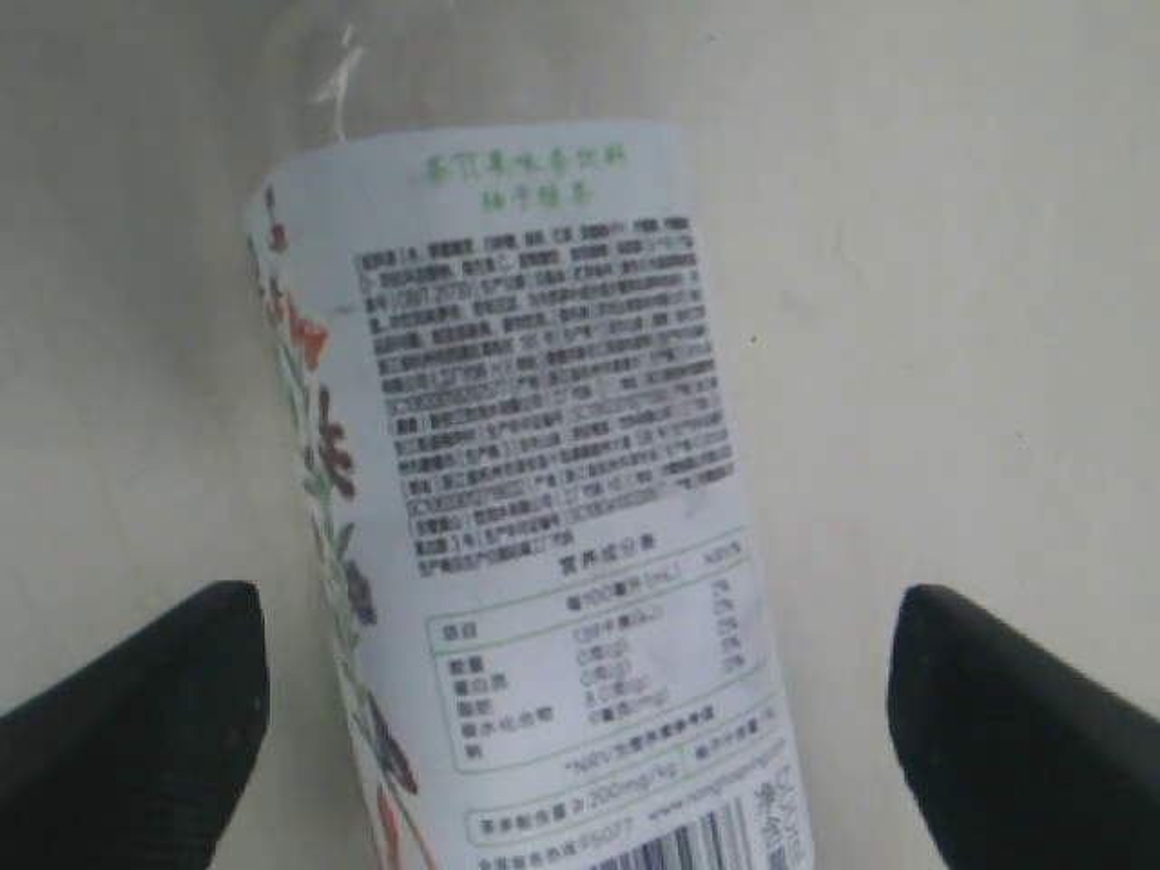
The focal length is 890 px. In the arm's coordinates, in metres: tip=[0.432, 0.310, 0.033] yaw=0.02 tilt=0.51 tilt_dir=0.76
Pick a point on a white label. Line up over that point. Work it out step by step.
White label: pixel (484, 298)
Spot straight below the gripper: (573, 636)
Gap right in the image ≈ -0.015 m
Gap up in the image ≈ 0.044 m
Image right, in the arm's axes = (cos(yaw), sin(yaw)) = (cos(0.02), sin(0.02)) = (1.000, 0.020)
Image up, in the arm's axes = (-sin(yaw), cos(yaw)) = (-0.020, 1.000)
Move = gap right × image right + gap up × image up = -0.015 × (1.000, 0.020) + 0.044 × (-0.020, 1.000) = (-0.016, 0.044) m
New position = tip + move = (0.432, 0.310) + (-0.016, 0.044) = (0.416, 0.354) m
Length of the move = √((-0.016)² + 0.044²) = 0.047 m
Lined up to begin with (within 0.02 m)? 0.047 ≥ 0.02, so no
